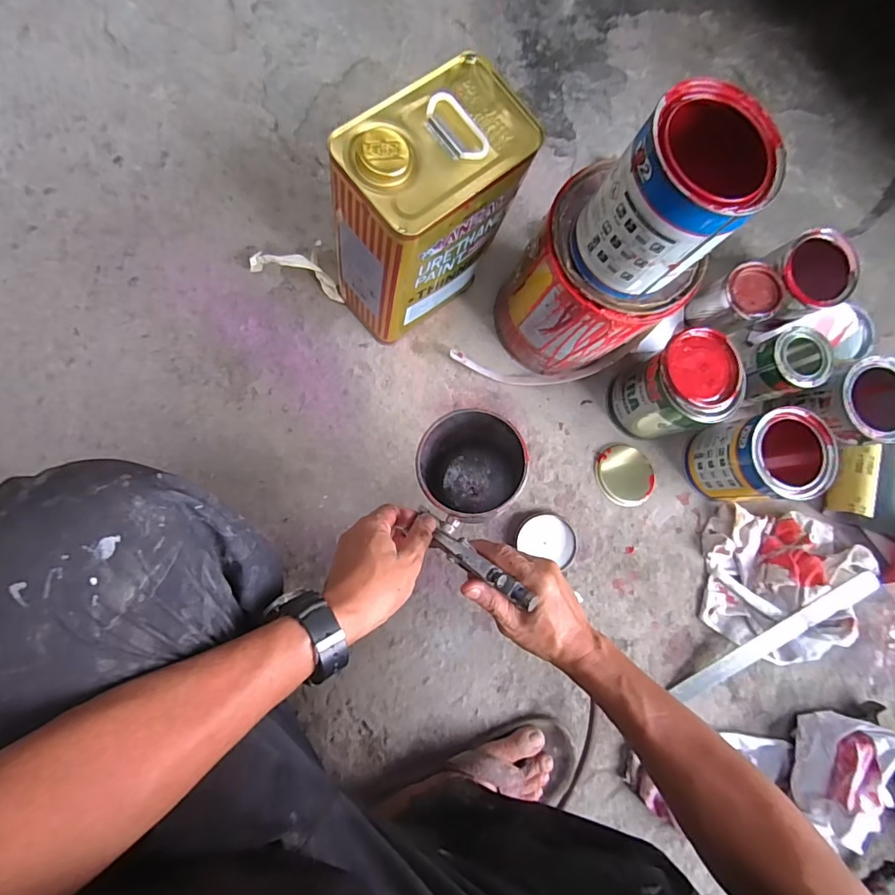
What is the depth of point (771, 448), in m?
0.553
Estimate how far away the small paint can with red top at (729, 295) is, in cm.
64.3
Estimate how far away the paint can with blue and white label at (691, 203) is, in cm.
38.1
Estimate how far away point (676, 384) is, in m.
0.544
